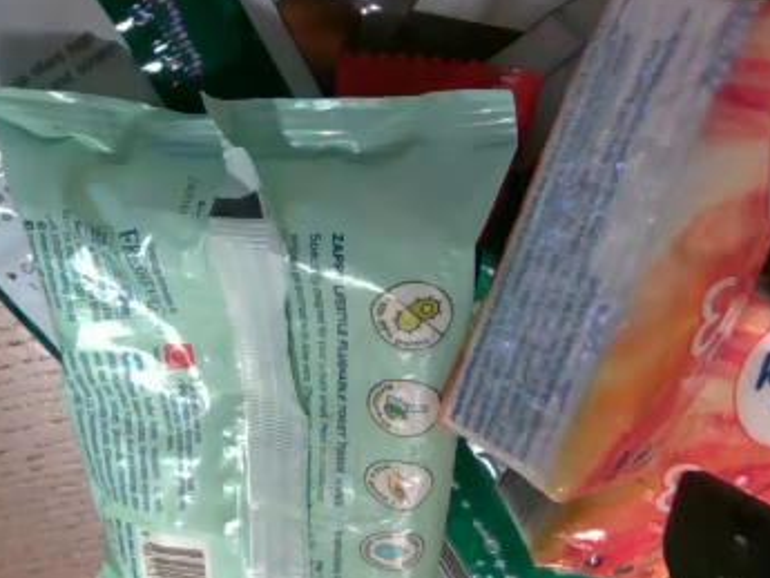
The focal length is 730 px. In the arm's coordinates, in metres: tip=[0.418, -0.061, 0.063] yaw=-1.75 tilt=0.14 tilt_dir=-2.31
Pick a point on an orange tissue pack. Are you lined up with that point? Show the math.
Orange tissue pack: at (650, 304)
Going straight down, the gripper lands at: (263, 382)
Offset right in the image: about 0.052 m
Offset up in the image: about 0.025 m
Image right, in the arm's axes = (cos(yaw), sin(yaw)) = (cos(-1.75), sin(-1.75)) = (-0.178, -0.984)
Image up, in the arm's axes = (-sin(yaw), cos(yaw)) = (0.984, -0.178)
Move = offset right * image right + offset up * image up = 0.052 * (-0.178, -0.984) + 0.025 * (0.984, -0.178) = (0.015, -0.056) m
Goal = tip + move = (0.418, -0.061) + (0.015, -0.056) = (0.433, -0.117) m
Distance to move = sqrt(0.015^2 + (-0.056)^2) = 0.058 m
Lined up (within 0.02 m)? 0.058 >= 0.02, so no
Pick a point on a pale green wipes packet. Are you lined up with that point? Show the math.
Pale green wipes packet: at (275, 347)
Going straight down, the gripper lands at: (263, 382)
Offset right in the image: about 0.002 m
Offset up in the image: about 0.007 m
Image right, in the arm's axes = (cos(yaw), sin(yaw)) = (cos(-1.75), sin(-1.75)) = (-0.178, -0.984)
Image up, in the arm's axes = (-sin(yaw), cos(yaw)) = (0.984, -0.178)
Move = offset right * image right + offset up * image up = 0.002 * (-0.178, -0.984) + 0.007 * (0.984, -0.178) = (0.007, -0.003) m
Goal = tip + move = (0.418, -0.061) + (0.007, -0.003) = (0.425, -0.064) m
Distance to move = sqrt(0.007^2 + (-0.003)^2) = 0.008 m
Lined up (within 0.02 m)? 0.008 < 0.02, so yes
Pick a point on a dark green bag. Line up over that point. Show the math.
Dark green bag: at (27, 14)
Going straight down, the gripper lands at: (263, 382)
Offset right in the image: about -0.036 m
Offset up in the image: about 0.057 m
Image right, in the arm's axes = (cos(yaw), sin(yaw)) = (cos(-1.75), sin(-1.75)) = (-0.178, -0.984)
Image up, in the arm's axes = (-sin(yaw), cos(yaw)) = (0.984, -0.178)
Move = offset right * image right + offset up * image up = -0.036 * (-0.178, -0.984) + 0.057 * (0.984, -0.178) = (0.062, 0.025) m
Goal = tip + move = (0.418, -0.061) + (0.062, 0.025) = (0.480, -0.036) m
Distance to move = sqrt(0.062^2 + 0.025^2) = 0.067 m
Already lined up (within 0.02 m)? 0.067 >= 0.02, so no
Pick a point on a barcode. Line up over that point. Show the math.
Barcode: at (175, 563)
Going straight down, the gripper lands at: (263, 382)
Offset right in the image: about -0.020 m
Offset up in the image: about -0.054 m
Image right, in the arm's axes = (cos(yaw), sin(yaw)) = (cos(-1.75), sin(-1.75)) = (-0.178, -0.984)
Image up, in the arm's axes = (-sin(yaw), cos(yaw)) = (0.984, -0.178)
Move = offset right * image right + offset up * image up = -0.020 * (-0.178, -0.984) + (-0.054) * (0.984, -0.178) = (-0.050, 0.029) m
Goal = tip + move = (0.418, -0.061) + (-0.050, 0.029) = (0.368, -0.032) m
Distance to move = sqrt((-0.050)^2 + 0.029^2) = 0.058 m
Already lined up (within 0.02 m)? 0.058 >= 0.02, so no
